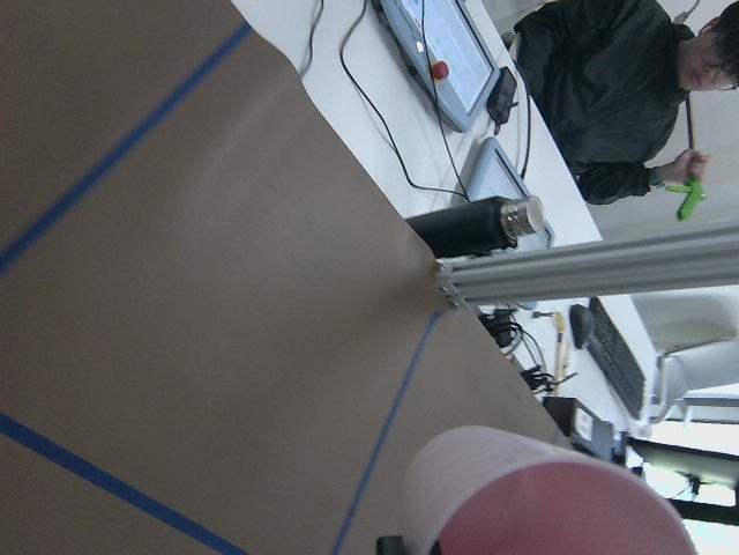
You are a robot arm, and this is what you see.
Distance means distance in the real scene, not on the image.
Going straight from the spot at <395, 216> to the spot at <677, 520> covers 48.0 cm.
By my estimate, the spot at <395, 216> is 64.5 cm from the camera.
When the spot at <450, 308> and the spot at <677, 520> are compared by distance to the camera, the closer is the spot at <677, 520>.
